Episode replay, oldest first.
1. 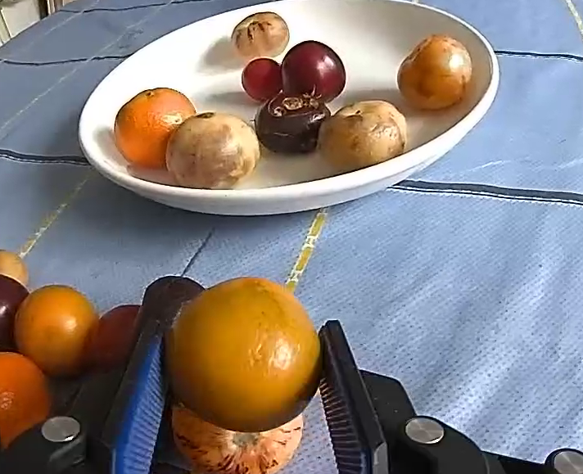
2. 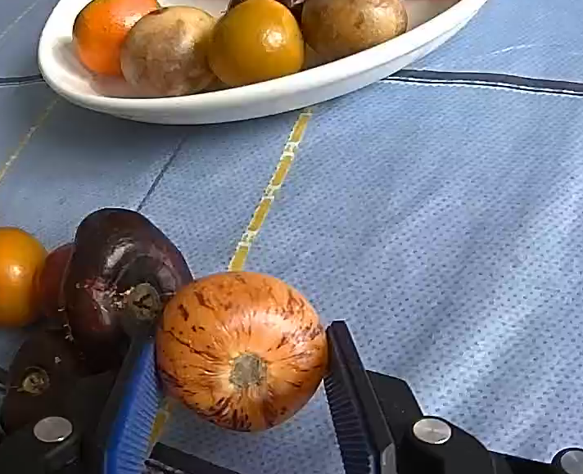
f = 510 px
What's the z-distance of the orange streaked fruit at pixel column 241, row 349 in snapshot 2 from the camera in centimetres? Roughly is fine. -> 11
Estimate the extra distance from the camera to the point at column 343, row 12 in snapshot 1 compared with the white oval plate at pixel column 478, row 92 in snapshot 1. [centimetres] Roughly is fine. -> 12
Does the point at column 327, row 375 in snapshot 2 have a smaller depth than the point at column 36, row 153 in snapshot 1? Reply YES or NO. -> YES
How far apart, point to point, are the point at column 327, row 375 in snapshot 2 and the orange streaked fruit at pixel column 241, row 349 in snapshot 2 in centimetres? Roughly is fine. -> 2
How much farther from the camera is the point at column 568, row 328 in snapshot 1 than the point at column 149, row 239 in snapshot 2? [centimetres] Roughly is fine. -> 3
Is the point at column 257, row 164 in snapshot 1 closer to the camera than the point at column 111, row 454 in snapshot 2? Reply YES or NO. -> NO
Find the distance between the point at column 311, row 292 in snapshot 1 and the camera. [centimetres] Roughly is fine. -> 21
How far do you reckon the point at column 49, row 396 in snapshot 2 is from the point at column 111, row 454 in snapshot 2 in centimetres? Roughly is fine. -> 8
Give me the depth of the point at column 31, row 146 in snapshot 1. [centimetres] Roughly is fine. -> 36
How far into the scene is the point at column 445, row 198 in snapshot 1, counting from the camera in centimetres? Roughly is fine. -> 24
